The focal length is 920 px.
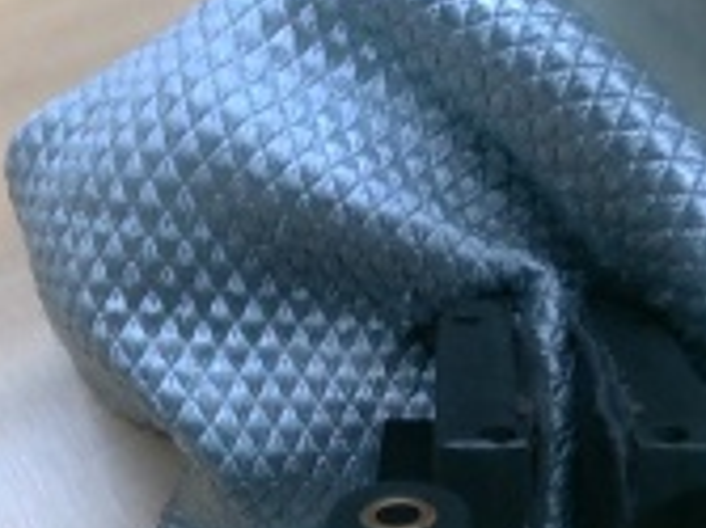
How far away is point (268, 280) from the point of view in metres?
0.101

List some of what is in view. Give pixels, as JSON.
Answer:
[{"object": "grey diamond-textured cloth", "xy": [323, 217]}]

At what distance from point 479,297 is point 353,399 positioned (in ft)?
0.058

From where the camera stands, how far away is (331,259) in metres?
0.100

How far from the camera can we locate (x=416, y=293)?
101 mm

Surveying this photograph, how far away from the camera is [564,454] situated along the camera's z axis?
87 millimetres

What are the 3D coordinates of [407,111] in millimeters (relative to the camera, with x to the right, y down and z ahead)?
(6, -17, 102)

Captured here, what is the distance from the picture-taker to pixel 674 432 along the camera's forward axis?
7.3 cm

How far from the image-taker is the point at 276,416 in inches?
3.91

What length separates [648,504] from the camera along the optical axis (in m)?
0.071

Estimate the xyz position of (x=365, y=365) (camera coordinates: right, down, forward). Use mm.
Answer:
(2, 11, 101)

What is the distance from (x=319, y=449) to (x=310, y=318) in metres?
0.014

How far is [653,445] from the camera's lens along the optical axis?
2.77 inches

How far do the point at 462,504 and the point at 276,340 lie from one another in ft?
0.122

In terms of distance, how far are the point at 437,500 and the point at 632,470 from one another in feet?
0.053
